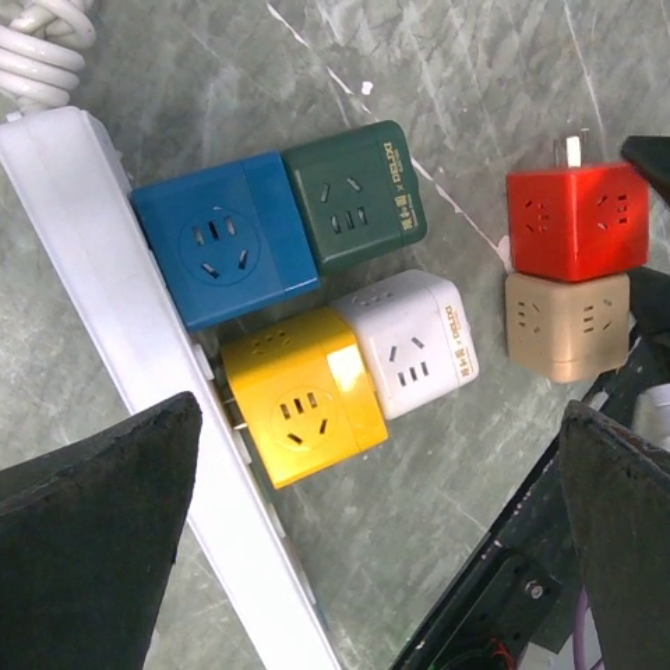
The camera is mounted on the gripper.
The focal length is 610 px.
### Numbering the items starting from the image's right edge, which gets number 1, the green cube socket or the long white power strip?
the green cube socket

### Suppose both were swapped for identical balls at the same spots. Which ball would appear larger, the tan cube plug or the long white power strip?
the long white power strip

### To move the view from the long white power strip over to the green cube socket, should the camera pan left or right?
right

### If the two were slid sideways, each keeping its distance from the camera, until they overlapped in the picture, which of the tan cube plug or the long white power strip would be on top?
the long white power strip

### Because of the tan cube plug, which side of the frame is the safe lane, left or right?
left

